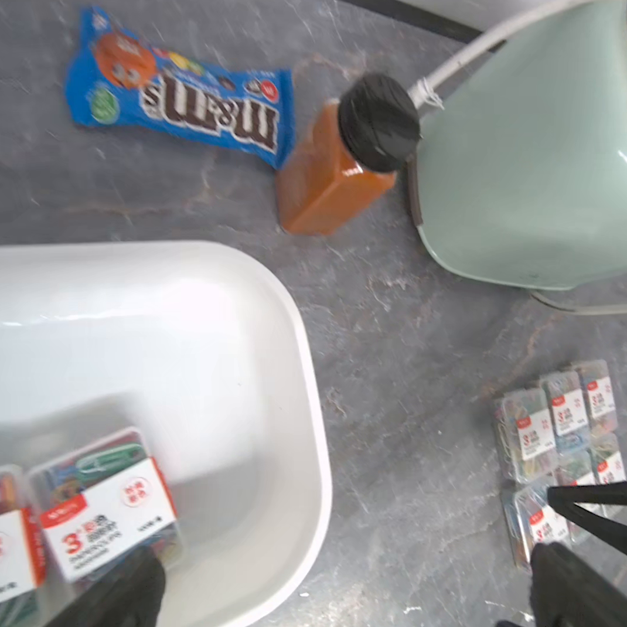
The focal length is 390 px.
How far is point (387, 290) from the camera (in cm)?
31.6
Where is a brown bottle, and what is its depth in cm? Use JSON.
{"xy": [347, 157], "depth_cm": 20.2}
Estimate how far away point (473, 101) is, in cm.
27.0
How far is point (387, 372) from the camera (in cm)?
30.6
